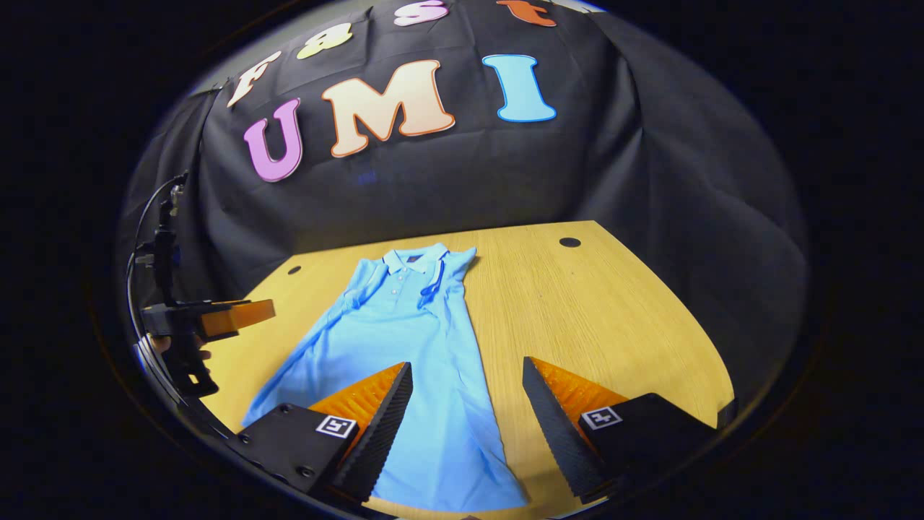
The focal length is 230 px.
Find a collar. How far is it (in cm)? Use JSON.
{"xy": [431, 253], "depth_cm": 55.8}
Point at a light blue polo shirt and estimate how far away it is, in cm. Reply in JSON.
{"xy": [395, 320], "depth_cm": 38.2}
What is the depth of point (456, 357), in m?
0.30
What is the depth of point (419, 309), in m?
0.40
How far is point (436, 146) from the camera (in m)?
0.53
